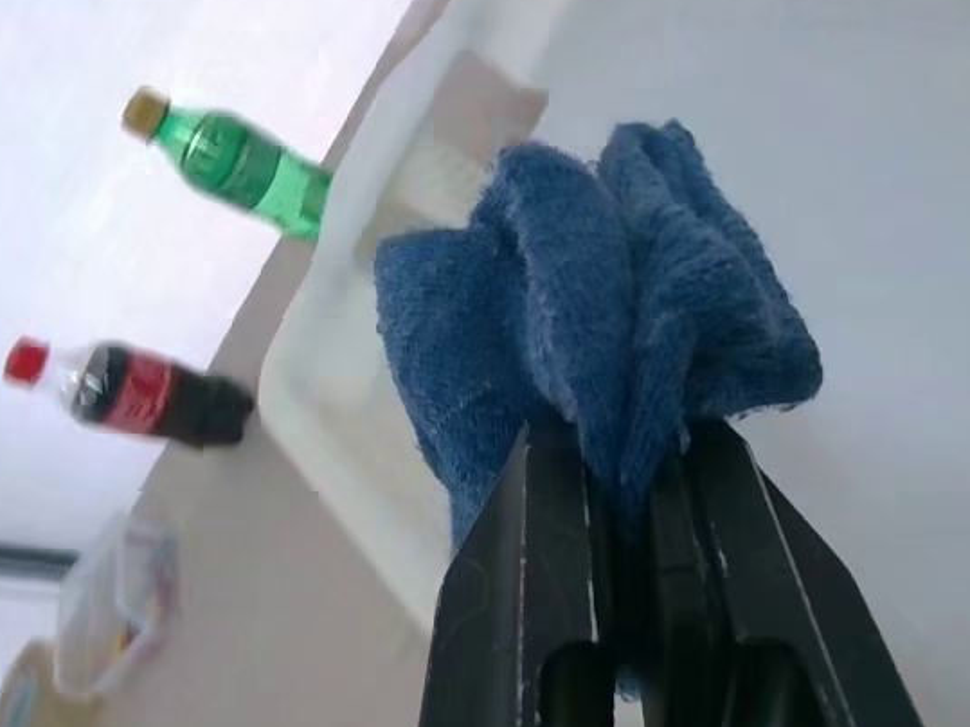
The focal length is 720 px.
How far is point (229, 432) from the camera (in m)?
0.538
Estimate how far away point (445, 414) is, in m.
0.101
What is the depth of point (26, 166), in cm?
62.3
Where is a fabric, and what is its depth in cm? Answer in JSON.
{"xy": [607, 297], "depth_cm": 8.2}
